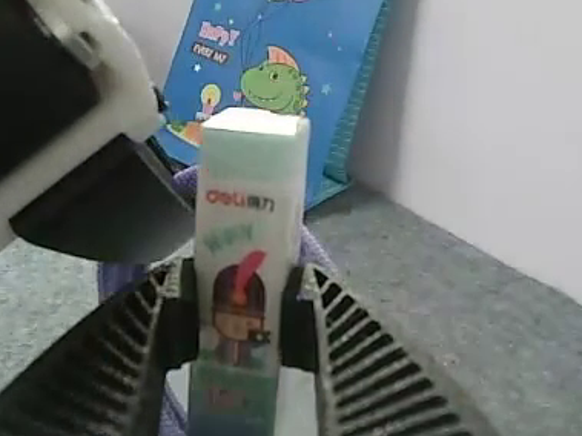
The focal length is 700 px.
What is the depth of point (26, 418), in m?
0.085
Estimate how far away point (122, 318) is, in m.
0.108
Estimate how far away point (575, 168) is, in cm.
50.5
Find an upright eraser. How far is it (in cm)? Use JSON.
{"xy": [249, 192], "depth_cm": 12.2}
